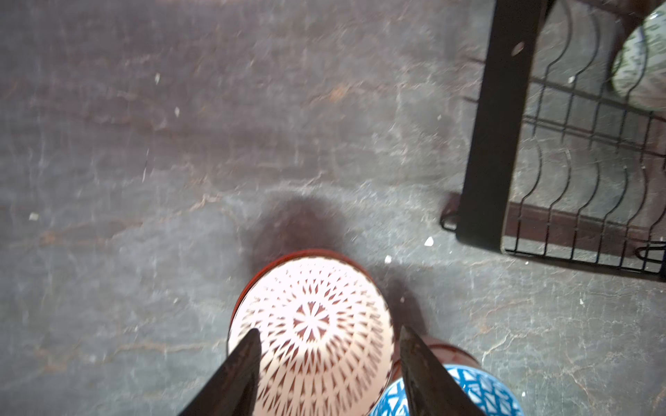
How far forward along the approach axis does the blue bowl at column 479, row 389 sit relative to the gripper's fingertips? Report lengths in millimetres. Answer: About 34 millimetres
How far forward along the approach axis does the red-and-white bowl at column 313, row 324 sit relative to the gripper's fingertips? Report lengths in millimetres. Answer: About 81 millimetres
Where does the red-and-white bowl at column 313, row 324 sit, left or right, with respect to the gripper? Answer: Left
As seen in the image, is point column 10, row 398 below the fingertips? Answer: Yes
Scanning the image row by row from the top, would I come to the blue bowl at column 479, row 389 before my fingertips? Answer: No
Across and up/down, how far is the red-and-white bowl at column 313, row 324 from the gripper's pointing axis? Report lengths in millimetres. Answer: 13 millimetres to the left; 93 millimetres down
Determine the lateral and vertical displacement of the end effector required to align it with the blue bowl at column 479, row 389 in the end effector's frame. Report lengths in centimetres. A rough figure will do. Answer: 11 centimetres to the right; 10 centimetres down
